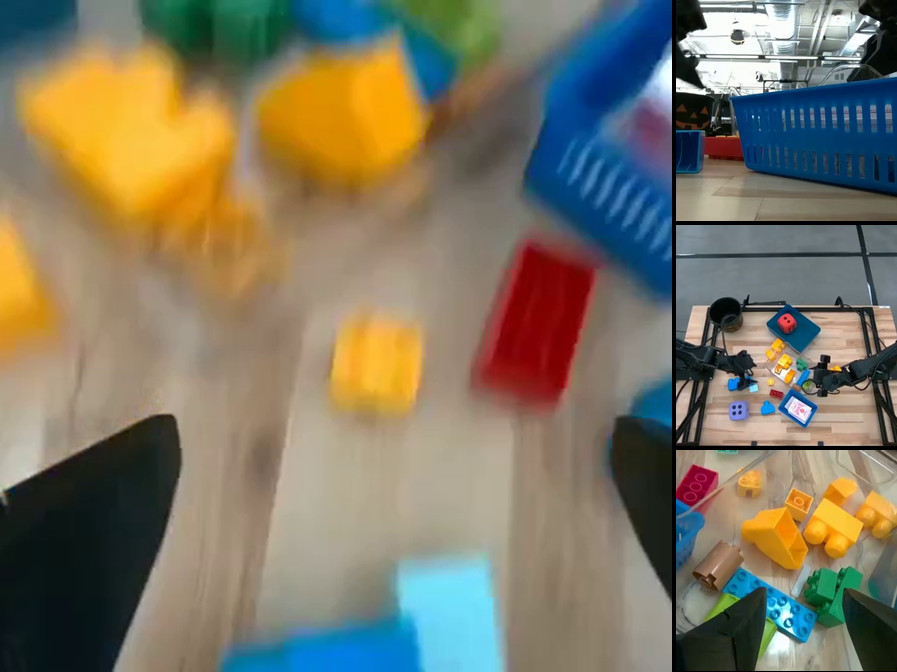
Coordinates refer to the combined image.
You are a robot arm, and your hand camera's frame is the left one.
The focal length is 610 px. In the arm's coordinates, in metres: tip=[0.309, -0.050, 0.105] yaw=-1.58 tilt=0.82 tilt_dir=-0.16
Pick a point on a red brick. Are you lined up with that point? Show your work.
Red brick: pixel (536, 322)
Where the gripper would land if it went straight down: (327, 541)
Error right in the image ≈ 0.080 m
Error up in the image ≈ 0.081 m
Image right, in the arm's axes = (cos(yaw), sin(yaw)) = (cos(-1.58), sin(-1.58)) = (-0.009, -1.000)
Image up, in the arm's axes = (-sin(yaw), cos(yaw)) = (1.000, -0.009)
Move = error right * image right + error up * image up = 0.080 * (-0.009, -1.000) + 0.081 * (1.000, -0.009) = (0.080, -0.081) m
New position = tip + move = (0.309, -0.050) + (0.080, -0.081) = (0.389, -0.131) m
Distance to move = sqrt(0.080^2 + (-0.081)^2) = 0.114 m
Lined up (within 0.02 m)? 0.114 >= 0.02, so no
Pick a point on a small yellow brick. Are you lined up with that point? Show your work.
Small yellow brick: pixel (373, 361)
Where the gripper would land if it went straight down: (327, 541)
Error right in the image ≈ 0.013 m
Error up in the image ≈ 0.059 m
Image right, in the arm's axes = (cos(yaw), sin(yaw)) = (cos(-1.58), sin(-1.58)) = (-0.009, -1.000)
Image up, in the arm's axes = (-sin(yaw), cos(yaw)) = (1.000, -0.009)
Move = error right * image right + error up * image up = 0.013 * (-0.009, -1.000) + 0.059 * (1.000, -0.009) = (0.059, -0.014) m
New position = tip + move = (0.309, -0.050) + (0.059, -0.014) = (0.368, -0.064) m
Distance to move = sqrt(0.059^2 + (-0.014)^2) = 0.061 m
Lined up (within 0.02 m)? 0.061 >= 0.02, so no
